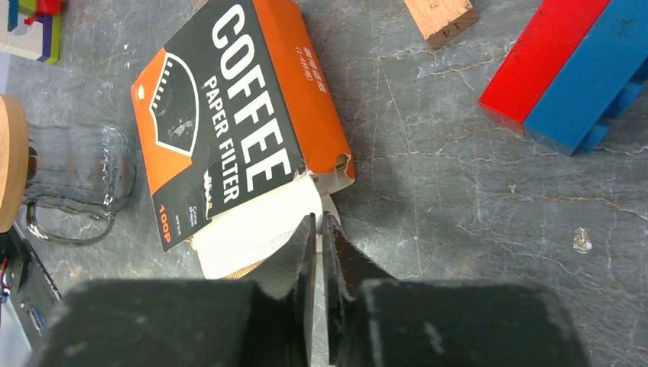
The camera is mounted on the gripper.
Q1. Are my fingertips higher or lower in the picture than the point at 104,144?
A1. lower

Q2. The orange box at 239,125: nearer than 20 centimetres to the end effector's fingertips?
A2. yes

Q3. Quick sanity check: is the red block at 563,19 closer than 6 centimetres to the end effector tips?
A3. no

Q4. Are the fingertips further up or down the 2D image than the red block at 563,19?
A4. down

